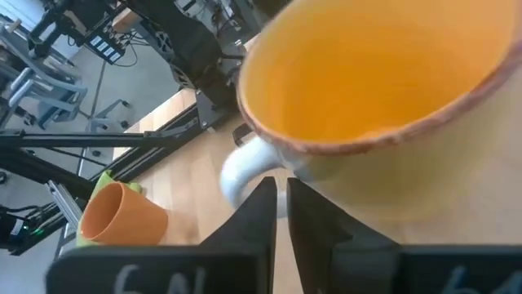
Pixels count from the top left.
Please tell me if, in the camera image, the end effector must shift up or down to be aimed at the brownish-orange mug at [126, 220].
down
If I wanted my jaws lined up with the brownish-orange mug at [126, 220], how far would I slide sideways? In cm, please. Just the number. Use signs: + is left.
+20.4
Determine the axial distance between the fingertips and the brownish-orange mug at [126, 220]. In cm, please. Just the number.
22.1
